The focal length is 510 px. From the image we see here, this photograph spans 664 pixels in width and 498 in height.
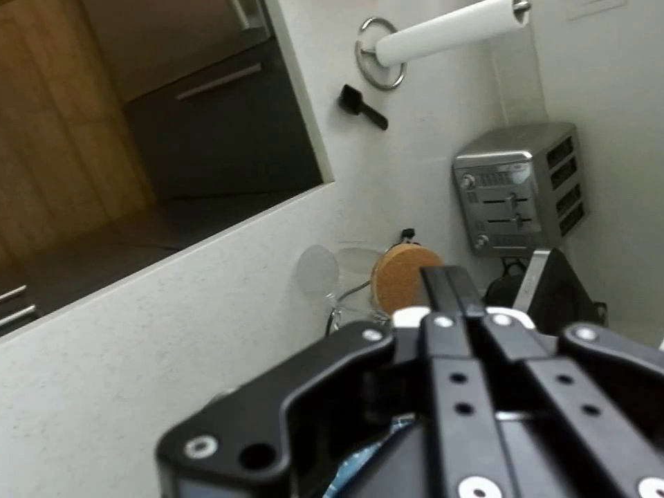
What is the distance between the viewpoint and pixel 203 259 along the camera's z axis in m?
0.750

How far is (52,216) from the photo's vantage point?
1.418m

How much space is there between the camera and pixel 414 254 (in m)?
0.708

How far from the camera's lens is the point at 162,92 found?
4.040 ft

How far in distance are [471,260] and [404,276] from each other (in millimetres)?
537

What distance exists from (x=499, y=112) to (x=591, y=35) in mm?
262

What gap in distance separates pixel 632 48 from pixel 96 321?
3.582 feet

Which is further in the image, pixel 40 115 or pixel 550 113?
pixel 40 115

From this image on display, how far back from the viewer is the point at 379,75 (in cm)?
96.3

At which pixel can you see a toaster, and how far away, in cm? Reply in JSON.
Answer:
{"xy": [514, 187], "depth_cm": 103.8}

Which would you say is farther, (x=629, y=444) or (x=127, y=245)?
(x=127, y=245)

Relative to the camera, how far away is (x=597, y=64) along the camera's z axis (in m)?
1.063

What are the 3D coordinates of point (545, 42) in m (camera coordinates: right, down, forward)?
(0.476, -0.461, 1.118)

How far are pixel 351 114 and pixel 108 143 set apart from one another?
896 mm

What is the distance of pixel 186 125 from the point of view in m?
1.208

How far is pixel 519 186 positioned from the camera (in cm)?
103.2

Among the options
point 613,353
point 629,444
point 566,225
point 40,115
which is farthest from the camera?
point 40,115

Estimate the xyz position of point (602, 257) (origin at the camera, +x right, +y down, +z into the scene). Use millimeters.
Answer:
(671, 21, 1235)
